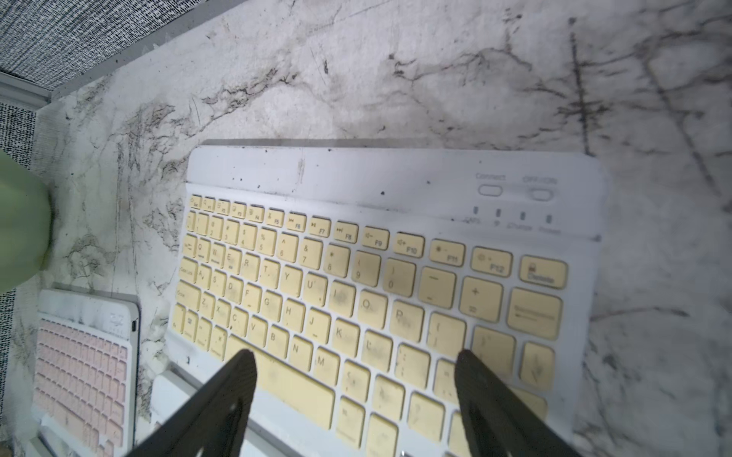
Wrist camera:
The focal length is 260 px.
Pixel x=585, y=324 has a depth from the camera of 90 mm.
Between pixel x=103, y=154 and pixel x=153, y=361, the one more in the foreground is pixel x=153, y=361.
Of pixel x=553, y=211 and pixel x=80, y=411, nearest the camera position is pixel x=553, y=211.
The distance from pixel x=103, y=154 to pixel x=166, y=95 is 134 mm.
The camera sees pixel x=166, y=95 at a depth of 239 mm.
